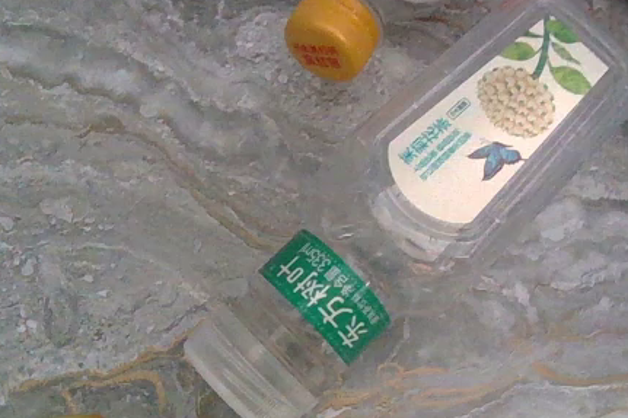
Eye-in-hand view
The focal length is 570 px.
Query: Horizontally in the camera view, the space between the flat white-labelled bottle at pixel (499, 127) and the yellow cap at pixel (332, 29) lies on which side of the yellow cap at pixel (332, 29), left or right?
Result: right
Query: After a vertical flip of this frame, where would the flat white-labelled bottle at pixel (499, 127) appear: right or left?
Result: right
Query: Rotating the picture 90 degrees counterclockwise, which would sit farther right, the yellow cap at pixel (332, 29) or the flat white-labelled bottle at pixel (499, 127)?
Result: the flat white-labelled bottle
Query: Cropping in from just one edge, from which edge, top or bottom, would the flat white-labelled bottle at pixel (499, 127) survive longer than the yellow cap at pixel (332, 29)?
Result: top
